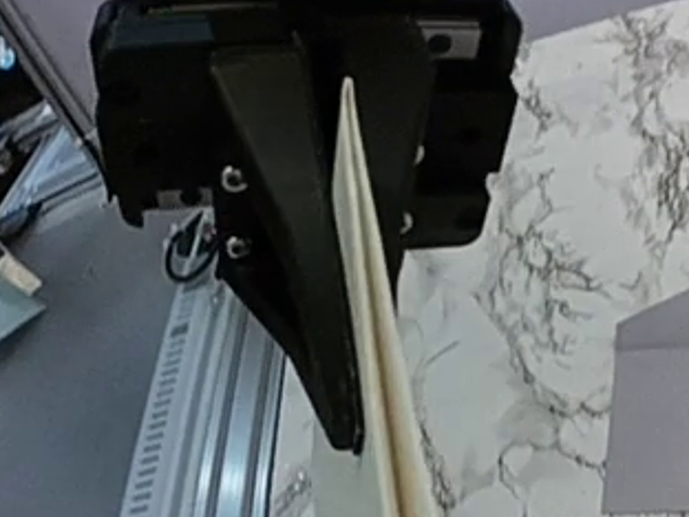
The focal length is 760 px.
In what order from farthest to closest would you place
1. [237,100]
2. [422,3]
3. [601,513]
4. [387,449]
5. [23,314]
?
[23,314] > [601,513] > [422,3] > [237,100] > [387,449]

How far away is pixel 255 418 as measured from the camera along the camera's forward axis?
53.5 centimetres

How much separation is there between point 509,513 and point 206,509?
8.30 inches

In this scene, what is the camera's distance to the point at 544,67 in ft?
2.397

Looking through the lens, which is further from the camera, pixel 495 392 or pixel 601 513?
pixel 495 392

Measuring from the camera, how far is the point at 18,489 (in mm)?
598

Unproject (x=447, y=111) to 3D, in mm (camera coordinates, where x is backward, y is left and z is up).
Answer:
(-190, -25, 37)

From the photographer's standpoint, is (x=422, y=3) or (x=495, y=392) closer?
(x=422, y=3)

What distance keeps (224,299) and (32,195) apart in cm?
60.6

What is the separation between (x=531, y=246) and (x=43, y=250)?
25.60 inches

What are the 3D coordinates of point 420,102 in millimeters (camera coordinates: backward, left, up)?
(-153, -15, 32)

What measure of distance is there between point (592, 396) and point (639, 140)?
25.8 centimetres

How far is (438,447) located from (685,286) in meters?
0.190

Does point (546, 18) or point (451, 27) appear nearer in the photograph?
point (451, 27)

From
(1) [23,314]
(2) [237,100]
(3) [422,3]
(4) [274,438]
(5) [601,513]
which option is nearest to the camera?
(2) [237,100]

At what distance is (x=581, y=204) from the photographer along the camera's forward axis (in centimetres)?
55.3

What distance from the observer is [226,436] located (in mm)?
534

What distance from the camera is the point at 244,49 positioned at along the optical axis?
15.3cm

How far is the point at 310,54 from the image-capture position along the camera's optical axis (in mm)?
157

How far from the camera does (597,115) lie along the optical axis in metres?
0.630

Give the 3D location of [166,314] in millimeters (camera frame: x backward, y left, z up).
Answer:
(-686, 163, -50)

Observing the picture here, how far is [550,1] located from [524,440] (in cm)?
56.7

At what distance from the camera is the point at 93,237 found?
2.890 ft
